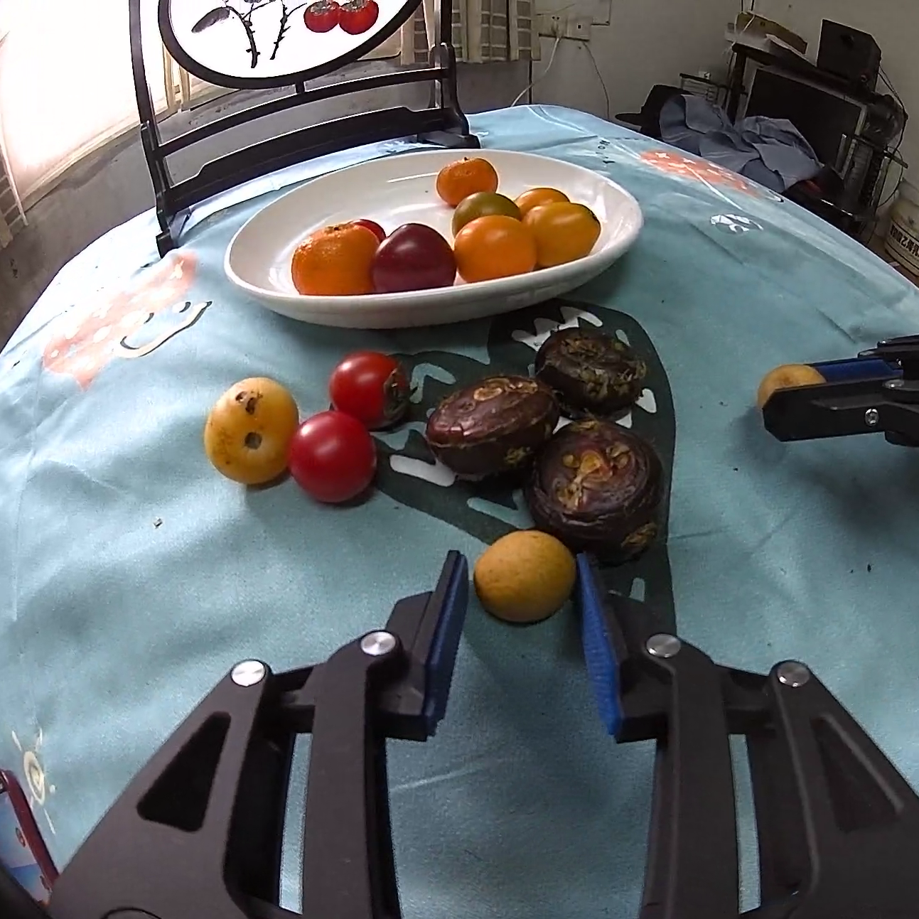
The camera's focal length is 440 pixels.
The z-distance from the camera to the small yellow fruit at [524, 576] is one hundred eight millimetres.
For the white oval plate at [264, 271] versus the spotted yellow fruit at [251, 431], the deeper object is the white oval plate.
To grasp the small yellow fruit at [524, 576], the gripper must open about twenty-seven millimetres.
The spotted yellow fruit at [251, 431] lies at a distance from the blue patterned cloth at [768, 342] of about two hundred forty-four millimetres.
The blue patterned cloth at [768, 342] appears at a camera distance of two hundred four millimetres.
